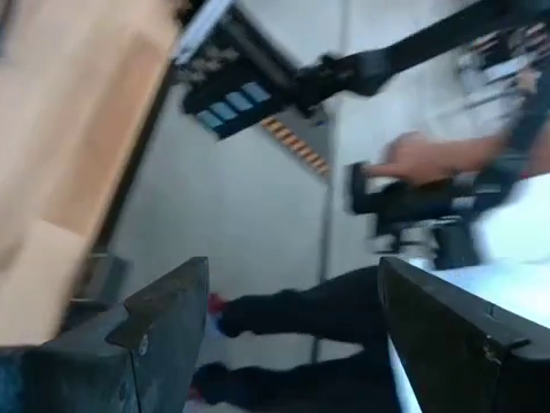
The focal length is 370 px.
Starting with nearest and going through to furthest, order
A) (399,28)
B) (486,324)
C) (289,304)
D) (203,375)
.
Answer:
1. (486,324)
2. (289,304)
3. (203,375)
4. (399,28)

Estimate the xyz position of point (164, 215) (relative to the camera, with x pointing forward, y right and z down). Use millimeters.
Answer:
(1348, -406, 31)

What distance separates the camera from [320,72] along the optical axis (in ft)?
2.093

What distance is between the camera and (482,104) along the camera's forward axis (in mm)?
5113

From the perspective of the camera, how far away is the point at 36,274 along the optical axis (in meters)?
0.315

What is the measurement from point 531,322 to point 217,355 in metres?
1.417

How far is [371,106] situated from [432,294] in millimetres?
3088

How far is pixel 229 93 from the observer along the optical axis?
2.168 ft

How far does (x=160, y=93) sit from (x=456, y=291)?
1.488ft

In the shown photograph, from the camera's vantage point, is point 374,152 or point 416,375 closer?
point 416,375

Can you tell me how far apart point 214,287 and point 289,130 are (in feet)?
3.339

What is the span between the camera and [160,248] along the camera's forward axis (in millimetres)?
1308

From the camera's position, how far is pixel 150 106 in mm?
448

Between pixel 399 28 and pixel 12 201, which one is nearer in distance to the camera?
pixel 12 201

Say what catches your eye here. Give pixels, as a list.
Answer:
- blurred person (492,155)

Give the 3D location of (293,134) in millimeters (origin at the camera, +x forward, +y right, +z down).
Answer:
(2080, 104, -399)

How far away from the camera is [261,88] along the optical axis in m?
0.644

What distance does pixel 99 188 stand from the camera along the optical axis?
1.234ft
